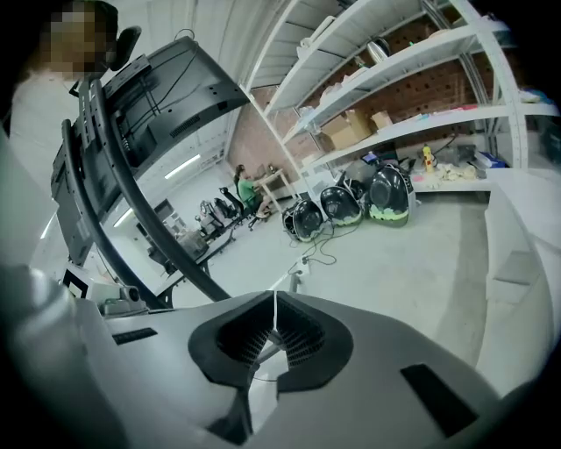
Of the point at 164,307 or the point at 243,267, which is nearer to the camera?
the point at 164,307

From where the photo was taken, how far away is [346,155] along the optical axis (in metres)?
1.632

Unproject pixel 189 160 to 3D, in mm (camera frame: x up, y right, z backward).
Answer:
(1923, -2513, -3257)

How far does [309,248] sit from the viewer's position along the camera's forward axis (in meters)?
1.211

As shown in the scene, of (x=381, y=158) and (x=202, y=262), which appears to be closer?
(x=202, y=262)

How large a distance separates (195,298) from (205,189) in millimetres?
4247

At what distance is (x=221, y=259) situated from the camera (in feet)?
8.033

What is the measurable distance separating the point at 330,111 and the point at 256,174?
2391 mm

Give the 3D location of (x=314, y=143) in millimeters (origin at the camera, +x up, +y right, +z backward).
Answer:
(1332, 605, -1910)

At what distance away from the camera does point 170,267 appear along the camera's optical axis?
254.5 centimetres

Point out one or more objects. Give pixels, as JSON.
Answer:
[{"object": "screen", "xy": [167, 87]}]

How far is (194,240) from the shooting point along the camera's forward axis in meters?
0.475

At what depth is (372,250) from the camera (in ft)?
2.581

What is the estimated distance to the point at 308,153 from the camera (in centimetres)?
212.5

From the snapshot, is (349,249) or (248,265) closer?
(349,249)

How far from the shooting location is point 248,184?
266.1cm

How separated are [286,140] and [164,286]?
68.34 inches

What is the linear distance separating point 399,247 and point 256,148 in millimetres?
3596
